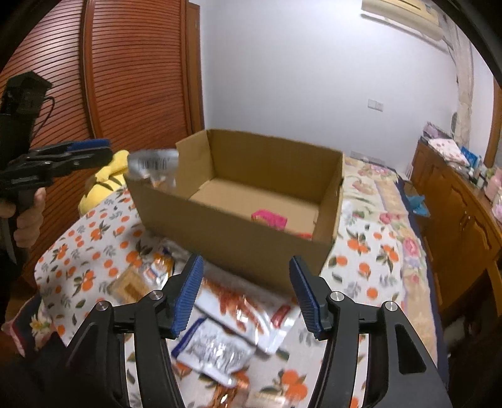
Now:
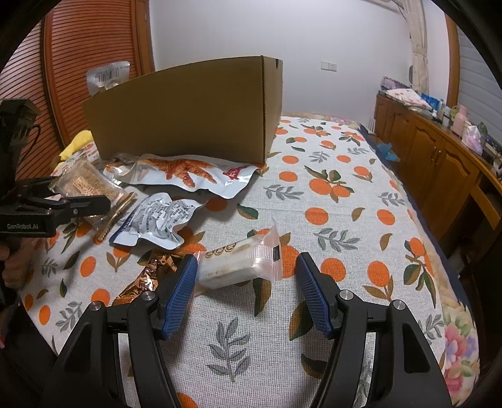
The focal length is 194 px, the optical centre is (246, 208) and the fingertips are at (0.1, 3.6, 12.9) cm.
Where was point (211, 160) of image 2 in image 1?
[259, 294]
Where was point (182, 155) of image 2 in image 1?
[233, 276]
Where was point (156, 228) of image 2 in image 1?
[216, 365]
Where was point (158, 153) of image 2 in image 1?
[209, 259]
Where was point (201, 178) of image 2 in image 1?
[252, 325]
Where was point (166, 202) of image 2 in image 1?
[223, 343]
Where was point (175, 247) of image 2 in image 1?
[231, 384]
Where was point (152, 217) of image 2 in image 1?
[213, 357]
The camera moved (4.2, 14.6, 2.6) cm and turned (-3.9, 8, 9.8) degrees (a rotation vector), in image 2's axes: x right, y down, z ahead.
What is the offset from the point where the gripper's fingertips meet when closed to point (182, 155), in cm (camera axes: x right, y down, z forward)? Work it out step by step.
Same point in image 1: (233, 276)
Lens distortion: small
Without the rotation = (233, 276) rotated by (3.9, -8, -9.8) degrees = (217, 266)
Shift in y = 266 - 155 = 111 px
Pixels from centre = 266 - 208 = 58 px
Depth = (focal length × move down - pixels from centre × move ahead) / shift = (194 × 14.6 - 58 × 2.6) / 111 = (2832.4 - 150.8) / 111 = 2681.6 / 111 = 24.2 cm
Right of the camera ≈ -8.4 cm
Down from the camera ≈ -7.0 cm
Offset = (right, down, depth) - fingertips = (-8.4, -7.0, 24.2) - (0.1, 3.6, 12.9) = (-8.5, -10.6, 11.3) cm
Would the fingertips close on that exact spot? no
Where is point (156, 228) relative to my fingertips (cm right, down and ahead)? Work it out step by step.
Same point in image 1: (216, 365)
Lens distortion: too large to triangulate
Depth ≈ 13.4 cm
Right of the camera ≈ -6.7 cm
Down from the camera ≈ 1.6 cm
Offset = (right, down, depth) - fingertips = (-6.7, 1.6, 13.4) - (0.1, 3.6, 12.9) = (-6.8, -2.0, 0.5) cm
Would the fingertips close on that exact spot? no
